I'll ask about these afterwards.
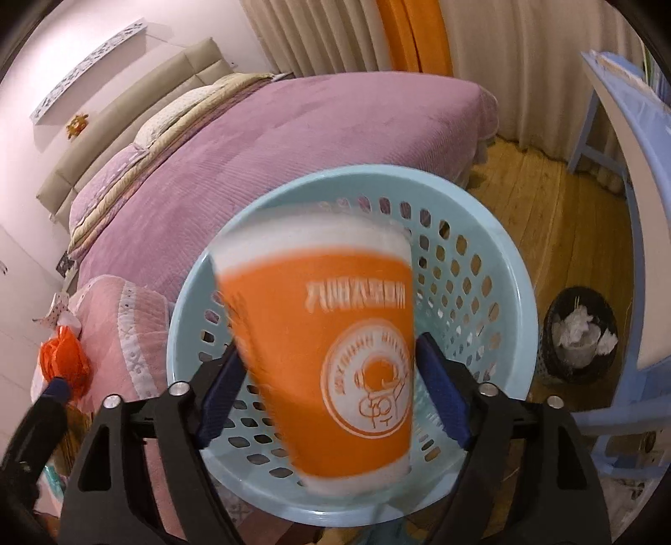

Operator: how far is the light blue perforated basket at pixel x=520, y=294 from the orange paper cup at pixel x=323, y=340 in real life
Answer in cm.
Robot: It comes to 11.0cm.
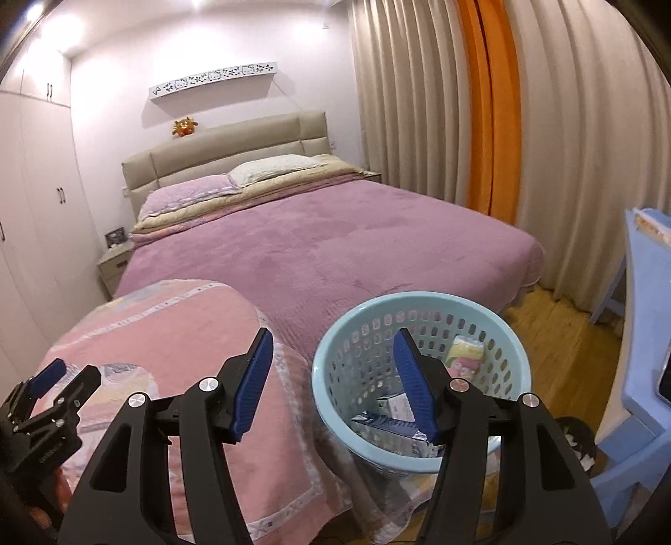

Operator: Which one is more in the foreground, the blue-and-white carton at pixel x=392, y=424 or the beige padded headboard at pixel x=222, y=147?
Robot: the blue-and-white carton
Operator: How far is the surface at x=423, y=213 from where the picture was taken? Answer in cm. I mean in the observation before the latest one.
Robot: Looks like 19.7cm.
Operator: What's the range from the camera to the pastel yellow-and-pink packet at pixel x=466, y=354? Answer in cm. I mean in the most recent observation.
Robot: I'd estimate 30.3cm.
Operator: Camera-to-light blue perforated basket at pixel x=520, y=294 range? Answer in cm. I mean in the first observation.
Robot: Estimated at 11.4cm.
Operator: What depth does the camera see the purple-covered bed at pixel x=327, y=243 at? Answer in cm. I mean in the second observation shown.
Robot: I'd estimate 94.2cm.
